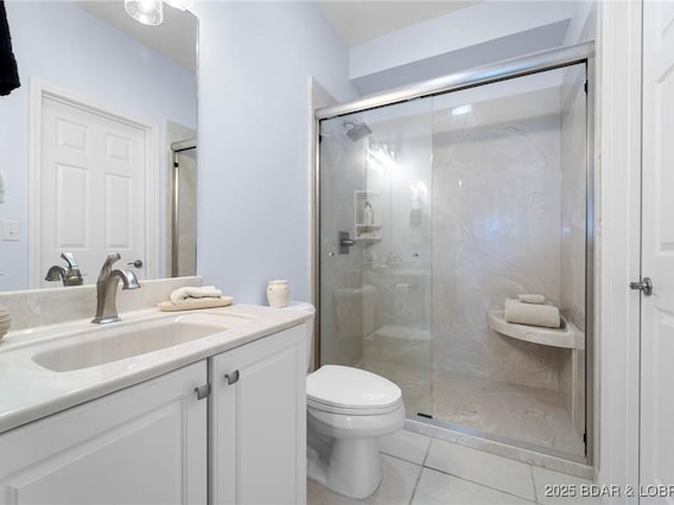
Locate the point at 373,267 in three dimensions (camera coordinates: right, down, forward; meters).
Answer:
(0.27, 0.11, 2.42)

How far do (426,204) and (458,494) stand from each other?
1664mm

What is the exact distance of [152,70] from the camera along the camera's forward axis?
1.17 metres

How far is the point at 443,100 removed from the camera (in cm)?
245

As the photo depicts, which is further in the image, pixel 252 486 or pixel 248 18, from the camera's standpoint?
pixel 248 18

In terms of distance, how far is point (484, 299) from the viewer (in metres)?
2.47

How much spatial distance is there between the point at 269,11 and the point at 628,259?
1.96 metres

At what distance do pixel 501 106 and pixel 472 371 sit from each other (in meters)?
1.99

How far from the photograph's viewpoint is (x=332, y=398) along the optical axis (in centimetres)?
130

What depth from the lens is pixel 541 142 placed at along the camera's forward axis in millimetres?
2291

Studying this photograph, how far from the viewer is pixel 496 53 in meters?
2.25

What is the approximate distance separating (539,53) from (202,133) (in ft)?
5.16

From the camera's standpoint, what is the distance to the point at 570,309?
6.61ft

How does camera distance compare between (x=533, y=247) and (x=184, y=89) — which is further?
(x=533, y=247)

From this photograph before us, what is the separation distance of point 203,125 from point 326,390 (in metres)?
1.21

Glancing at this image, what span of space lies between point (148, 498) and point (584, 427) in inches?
69.5

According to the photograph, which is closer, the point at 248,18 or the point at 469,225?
the point at 248,18

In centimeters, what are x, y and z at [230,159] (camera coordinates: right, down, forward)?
(-47, -41, 144)

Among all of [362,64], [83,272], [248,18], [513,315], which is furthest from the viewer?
[362,64]

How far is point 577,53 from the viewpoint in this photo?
1.43 meters

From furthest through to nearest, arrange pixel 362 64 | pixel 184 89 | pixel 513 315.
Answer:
pixel 362 64, pixel 513 315, pixel 184 89

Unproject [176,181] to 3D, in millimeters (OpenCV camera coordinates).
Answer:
(-607, -267, 1224)

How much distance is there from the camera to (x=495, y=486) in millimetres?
1381
